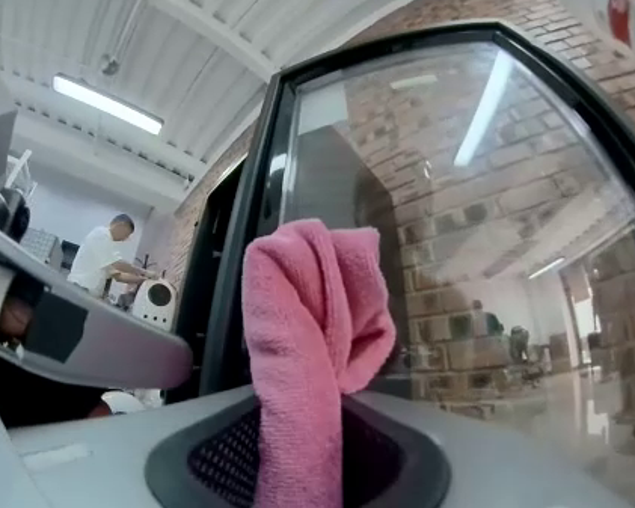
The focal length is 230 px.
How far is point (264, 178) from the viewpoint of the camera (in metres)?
0.215

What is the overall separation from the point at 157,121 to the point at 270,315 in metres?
2.476

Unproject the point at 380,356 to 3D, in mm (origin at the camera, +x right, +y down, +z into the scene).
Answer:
(30, 47, 98)

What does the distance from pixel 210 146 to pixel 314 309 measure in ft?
10.120

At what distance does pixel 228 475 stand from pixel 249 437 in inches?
0.65

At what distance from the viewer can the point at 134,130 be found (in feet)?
6.704

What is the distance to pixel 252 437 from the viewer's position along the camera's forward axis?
7.1cm

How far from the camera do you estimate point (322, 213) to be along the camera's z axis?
0.671 feet

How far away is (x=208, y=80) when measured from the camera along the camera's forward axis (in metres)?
1.807

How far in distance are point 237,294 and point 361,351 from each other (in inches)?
4.00

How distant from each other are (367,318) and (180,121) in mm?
3004

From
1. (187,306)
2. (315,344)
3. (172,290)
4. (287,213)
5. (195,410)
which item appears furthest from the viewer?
(172,290)

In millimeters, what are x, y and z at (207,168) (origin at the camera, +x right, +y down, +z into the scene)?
(-1223, -988, 2336)

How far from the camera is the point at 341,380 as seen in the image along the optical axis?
8.7cm

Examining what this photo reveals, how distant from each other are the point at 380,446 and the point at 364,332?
4.8cm

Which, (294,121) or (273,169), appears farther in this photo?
(294,121)

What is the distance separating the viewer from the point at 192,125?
222.9 centimetres

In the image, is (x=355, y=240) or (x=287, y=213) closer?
(x=355, y=240)

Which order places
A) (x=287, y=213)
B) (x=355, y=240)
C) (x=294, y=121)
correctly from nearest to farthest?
(x=355, y=240), (x=287, y=213), (x=294, y=121)

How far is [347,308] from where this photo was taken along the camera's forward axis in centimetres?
9.3

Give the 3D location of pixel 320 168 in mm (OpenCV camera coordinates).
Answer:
(4, -89, 230)

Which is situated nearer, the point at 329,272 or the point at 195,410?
the point at 195,410

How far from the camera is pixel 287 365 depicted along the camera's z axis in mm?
75
